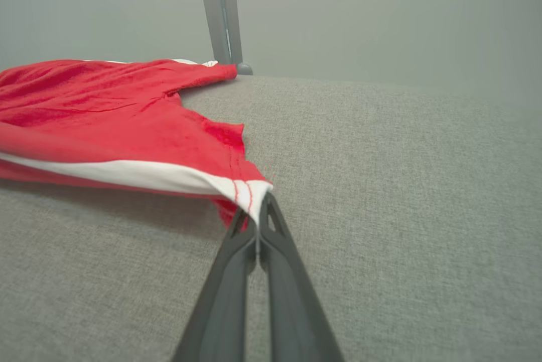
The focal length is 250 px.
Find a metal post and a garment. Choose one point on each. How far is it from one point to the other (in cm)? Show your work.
Metal post: at (224, 32), depth ≈ 58.1 cm
Garment: at (93, 120), depth ≈ 23.0 cm
Difference in the image plane ≈ 30.8 cm
Depth difference = 58.1 − 23.0 = 35.1 cm
Straight-line distance = √(difference in the image plane² + depth difference²) = √(30.8² + 35.1²) = 46.7 cm
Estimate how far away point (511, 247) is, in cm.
14.8
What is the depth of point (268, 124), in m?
0.237
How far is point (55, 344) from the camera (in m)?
0.126
